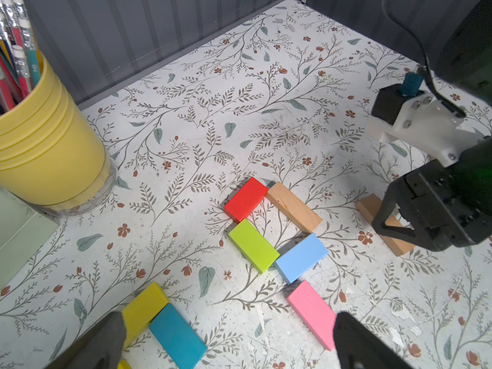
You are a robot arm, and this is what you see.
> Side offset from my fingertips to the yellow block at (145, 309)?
Left: 89 millimetres.
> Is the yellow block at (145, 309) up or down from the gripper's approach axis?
Down.
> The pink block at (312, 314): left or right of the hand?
Right.
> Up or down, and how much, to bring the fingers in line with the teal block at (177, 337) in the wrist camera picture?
Down: 136 millimetres.
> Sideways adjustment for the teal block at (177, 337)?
Left: 51 millimetres.
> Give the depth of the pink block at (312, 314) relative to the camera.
About 234 millimetres.
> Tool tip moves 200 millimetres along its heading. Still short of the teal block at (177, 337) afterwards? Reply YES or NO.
NO.
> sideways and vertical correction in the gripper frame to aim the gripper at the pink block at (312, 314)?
Right: 90 millimetres, then down: 123 millimetres.
